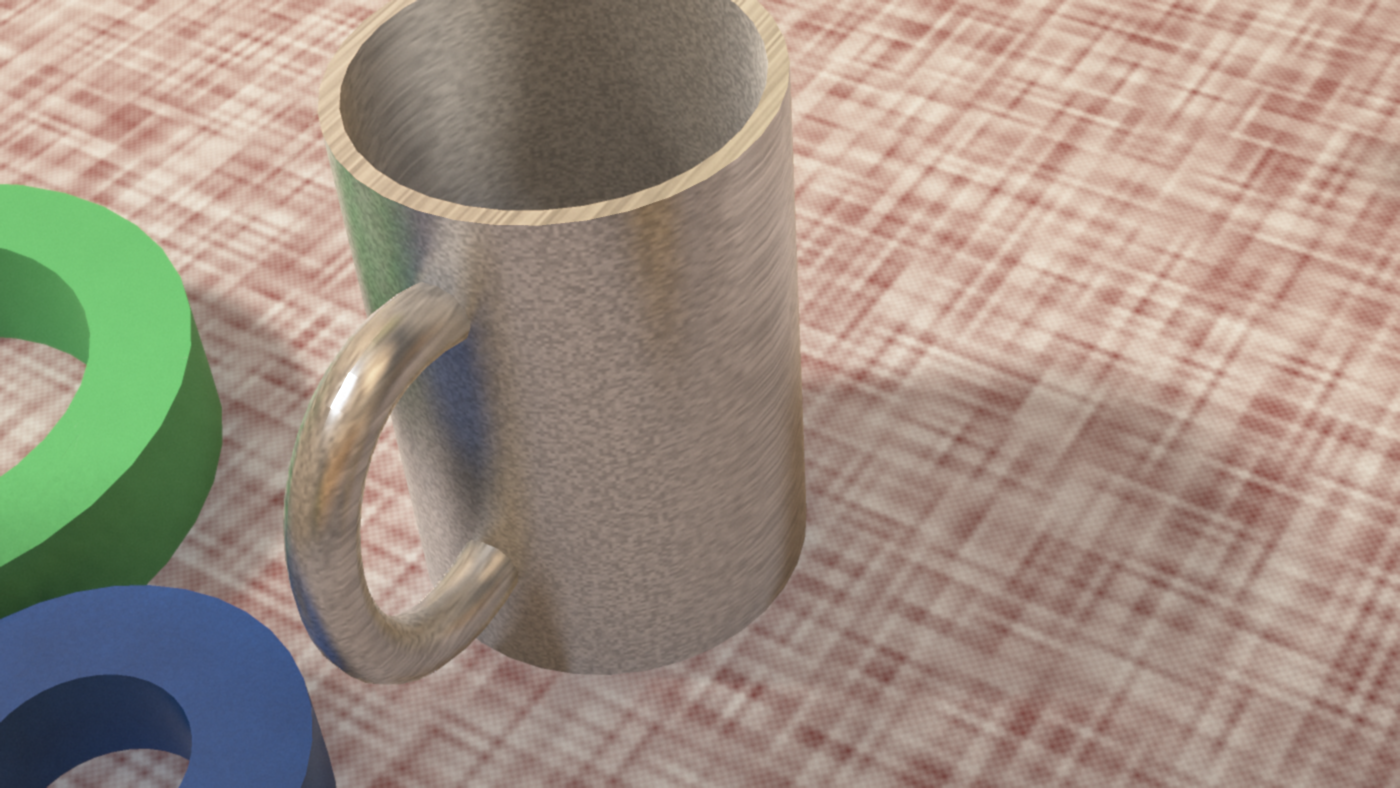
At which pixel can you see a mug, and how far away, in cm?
[560,333], 26.4 cm

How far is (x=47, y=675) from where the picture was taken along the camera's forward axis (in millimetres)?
298

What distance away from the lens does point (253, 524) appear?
0.344 meters

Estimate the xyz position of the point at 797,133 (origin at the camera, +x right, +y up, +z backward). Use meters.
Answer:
(0.020, 0.055, -0.415)

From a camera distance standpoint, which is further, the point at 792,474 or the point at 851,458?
the point at 851,458

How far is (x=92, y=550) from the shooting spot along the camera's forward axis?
1.053ft

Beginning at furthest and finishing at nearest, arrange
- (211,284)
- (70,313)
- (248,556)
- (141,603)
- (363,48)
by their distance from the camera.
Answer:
(211,284)
(70,313)
(248,556)
(141,603)
(363,48)

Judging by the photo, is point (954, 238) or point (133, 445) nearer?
point (133, 445)

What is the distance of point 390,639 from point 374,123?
7.6cm

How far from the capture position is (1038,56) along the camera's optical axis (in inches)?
16.90

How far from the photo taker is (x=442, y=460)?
0.292 m

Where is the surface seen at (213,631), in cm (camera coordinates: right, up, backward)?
(-7.4, -3.6, -30.3)

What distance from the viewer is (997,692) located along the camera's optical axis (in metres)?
0.309

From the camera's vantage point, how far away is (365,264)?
0.903 feet

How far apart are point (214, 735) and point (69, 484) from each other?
0.057 metres

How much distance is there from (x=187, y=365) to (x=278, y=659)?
0.066m

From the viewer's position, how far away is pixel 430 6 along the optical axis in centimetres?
29.3

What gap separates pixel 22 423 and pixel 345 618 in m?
0.132
